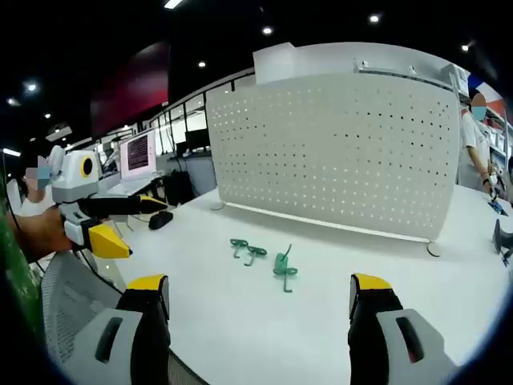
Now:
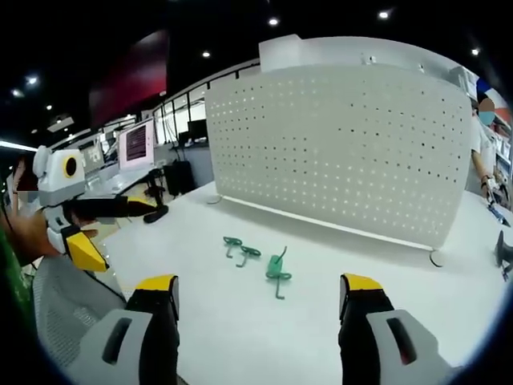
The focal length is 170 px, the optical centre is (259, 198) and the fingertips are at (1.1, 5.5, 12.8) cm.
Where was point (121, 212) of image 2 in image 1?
[133, 211]
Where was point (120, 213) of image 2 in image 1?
[133, 211]
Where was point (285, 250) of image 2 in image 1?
[290, 248]
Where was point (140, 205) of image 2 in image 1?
[153, 203]
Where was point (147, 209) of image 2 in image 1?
[159, 207]
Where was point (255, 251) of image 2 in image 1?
[261, 250]
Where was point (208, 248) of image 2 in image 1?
[215, 250]
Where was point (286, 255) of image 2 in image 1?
[291, 253]
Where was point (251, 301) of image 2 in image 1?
[260, 296]
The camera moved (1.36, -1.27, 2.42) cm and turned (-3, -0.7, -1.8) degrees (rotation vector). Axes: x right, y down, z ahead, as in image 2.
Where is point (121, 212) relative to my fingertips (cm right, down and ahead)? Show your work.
Match in image 1: (133, 211)
Lens distortion: too large to triangulate
Estimated depth ≈ 18.3 cm
Right of the camera ≈ -19.7 cm
Down from the camera ≈ 2.0 cm
Offset = (right, down, depth) - fingertips = (-19.7, 2.0, 18.3) - (1.1, 5.5, 12.8) = (-20.8, -3.5, 5.5) cm
Between the fingers? no
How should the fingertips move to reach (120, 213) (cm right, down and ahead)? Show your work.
Match in image 1: (133, 211)
Lens distortion: too large to triangulate
Estimated depth ≈ 18.2 cm
Right of the camera ≈ -19.8 cm
Down from the camera ≈ 2.2 cm
Offset = (right, down, depth) - fingertips = (-19.8, 2.2, 18.2) - (1.1, 5.5, 12.8) = (-20.9, -3.3, 5.4) cm
Between the fingers? no
